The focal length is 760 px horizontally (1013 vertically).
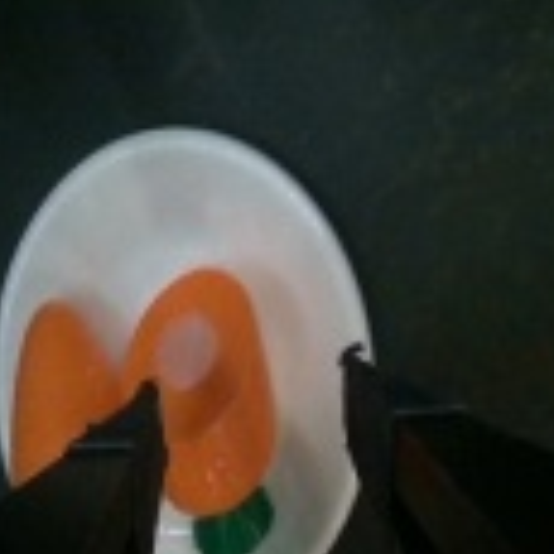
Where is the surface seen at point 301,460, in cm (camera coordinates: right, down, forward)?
(0.6, 3.6, 20.1)

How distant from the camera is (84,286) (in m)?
0.20

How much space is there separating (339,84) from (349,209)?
25 millimetres

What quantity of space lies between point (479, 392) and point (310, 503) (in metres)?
0.05

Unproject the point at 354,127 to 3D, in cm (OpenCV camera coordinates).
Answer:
(2.0, -2.9, 19.9)

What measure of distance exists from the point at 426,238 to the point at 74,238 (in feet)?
0.30

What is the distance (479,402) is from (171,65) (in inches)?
4.16

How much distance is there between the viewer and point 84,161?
204 mm

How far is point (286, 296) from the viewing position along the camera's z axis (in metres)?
0.20

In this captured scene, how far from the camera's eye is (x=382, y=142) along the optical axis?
0.651 feet

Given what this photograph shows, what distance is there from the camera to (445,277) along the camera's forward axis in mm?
201

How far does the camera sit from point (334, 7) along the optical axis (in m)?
0.20

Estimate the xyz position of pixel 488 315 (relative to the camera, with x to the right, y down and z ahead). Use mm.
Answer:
(55, 8, 201)

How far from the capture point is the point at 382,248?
0.20 meters

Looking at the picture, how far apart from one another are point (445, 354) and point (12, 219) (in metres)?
0.12

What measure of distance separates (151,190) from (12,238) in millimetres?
44

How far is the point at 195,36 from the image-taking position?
0.655ft

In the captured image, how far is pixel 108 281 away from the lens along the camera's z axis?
199 millimetres
